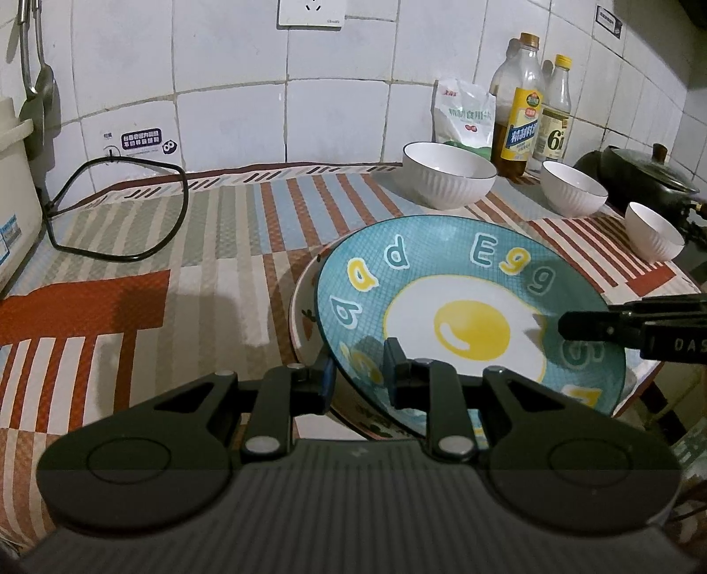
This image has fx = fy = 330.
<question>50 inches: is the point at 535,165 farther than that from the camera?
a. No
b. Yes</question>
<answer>a.</answer>
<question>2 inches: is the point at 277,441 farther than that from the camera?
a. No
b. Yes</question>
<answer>b.</answer>
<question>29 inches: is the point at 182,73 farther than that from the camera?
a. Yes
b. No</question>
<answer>b.</answer>
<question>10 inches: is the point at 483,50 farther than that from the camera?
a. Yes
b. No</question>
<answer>a.</answer>
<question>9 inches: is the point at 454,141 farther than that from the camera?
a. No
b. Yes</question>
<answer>b.</answer>
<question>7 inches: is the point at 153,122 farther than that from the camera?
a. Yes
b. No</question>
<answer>a.</answer>
